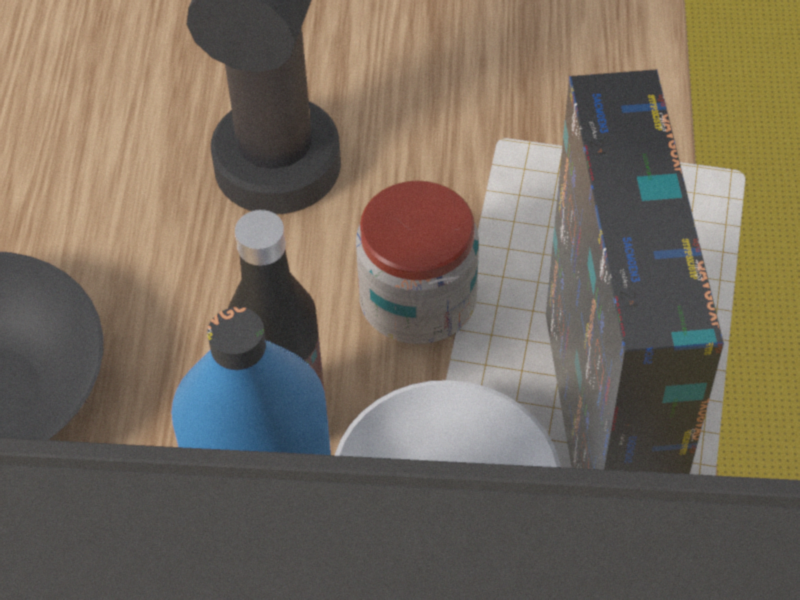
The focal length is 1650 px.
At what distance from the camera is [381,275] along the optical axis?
1183mm

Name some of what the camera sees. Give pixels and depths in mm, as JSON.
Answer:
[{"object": "jar", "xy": [417, 262], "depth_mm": 1167}]

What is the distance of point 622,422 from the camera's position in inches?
38.63

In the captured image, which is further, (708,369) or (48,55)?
(48,55)

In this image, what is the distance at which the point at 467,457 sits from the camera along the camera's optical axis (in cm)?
118.0

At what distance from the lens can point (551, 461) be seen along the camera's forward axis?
3.730 feet

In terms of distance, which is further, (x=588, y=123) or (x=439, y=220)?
(x=439, y=220)

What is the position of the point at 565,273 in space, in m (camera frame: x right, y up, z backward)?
(0.113, 0.018, -1.127)

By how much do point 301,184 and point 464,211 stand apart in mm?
160

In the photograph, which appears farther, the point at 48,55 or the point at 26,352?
the point at 48,55

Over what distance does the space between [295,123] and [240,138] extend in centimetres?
4.9

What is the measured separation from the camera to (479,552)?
27.57 inches

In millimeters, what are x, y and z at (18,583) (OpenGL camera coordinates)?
(-175, -130, -759)

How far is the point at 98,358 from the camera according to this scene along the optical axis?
3.858ft

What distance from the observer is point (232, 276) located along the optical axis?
1281 mm

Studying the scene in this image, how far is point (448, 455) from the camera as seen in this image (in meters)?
1.181

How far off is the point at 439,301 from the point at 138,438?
0.240 meters

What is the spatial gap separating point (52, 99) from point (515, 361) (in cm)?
46.4
